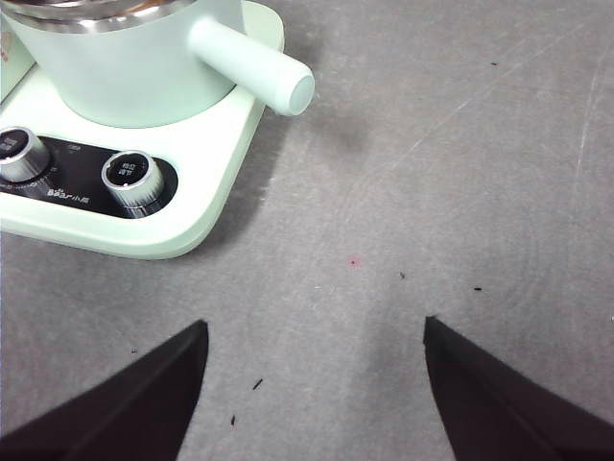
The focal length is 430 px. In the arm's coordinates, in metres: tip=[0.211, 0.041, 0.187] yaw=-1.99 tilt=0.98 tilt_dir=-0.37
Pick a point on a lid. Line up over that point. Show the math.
Lid: pixel (73, 16)
Where the gripper would land: (335, 439)
Error right in the image: about -0.138 m
Error up in the image: about 0.191 m
Image right, in the arm's axes = (cos(yaw), sin(yaw)) = (cos(-1.99), sin(-1.99)) = (-0.407, -0.913)
Image up, in the arm's axes = (-sin(yaw), cos(yaw)) = (0.913, -0.407)
Move = error right * image right + error up * image up = -0.138 * (-0.407, -0.913) + 0.191 * (0.913, -0.407) = (0.231, 0.048) m
Target = tip + move = (0.211, 0.041) + (0.231, 0.048) = (0.442, 0.089) m
Length of the move = sqrt(0.231^2 + 0.048^2) = 0.236 m
Lined up before the move (within 0.02 m)? 0.236 >= 0.02, so no
